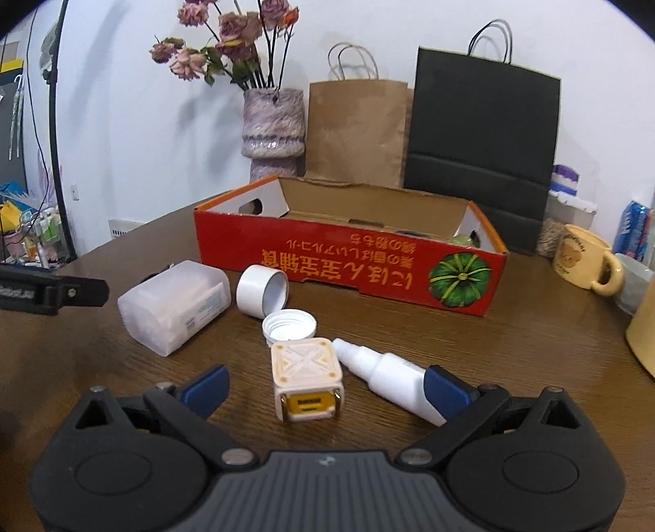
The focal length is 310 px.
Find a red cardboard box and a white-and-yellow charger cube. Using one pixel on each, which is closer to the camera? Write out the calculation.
Red cardboard box: pixel (378, 241), depth ≈ 26.9 cm
White-and-yellow charger cube: pixel (308, 375), depth ≈ 16.6 cm
Compare the depths: 16.6 < 26.9
Closer: white-and-yellow charger cube
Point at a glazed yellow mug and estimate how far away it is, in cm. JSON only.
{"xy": [583, 253], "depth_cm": 33.9}
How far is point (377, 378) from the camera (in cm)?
18.4
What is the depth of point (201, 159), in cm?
74.6
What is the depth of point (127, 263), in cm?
34.9
